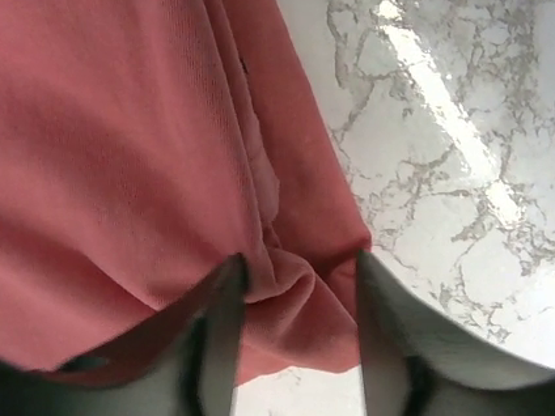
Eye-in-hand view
**Give me the range from the camera to the surface at (385, 233). Give it in centimetres. A rough figure will do.**
20 cm

**Can you measure the surface at (279, 0) to the surface at (275, 300), in centimetres? A rough figure will do.**
10 cm

**Depth to the surface at (114, 143), please. Give it in centimetres. A rough figure will do.**
16 cm

